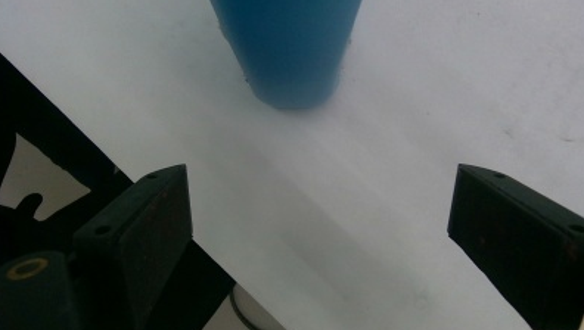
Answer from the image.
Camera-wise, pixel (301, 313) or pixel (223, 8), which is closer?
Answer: pixel (223, 8)
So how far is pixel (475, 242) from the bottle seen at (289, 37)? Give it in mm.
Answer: 74 mm
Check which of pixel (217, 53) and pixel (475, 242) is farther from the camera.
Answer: pixel (217, 53)
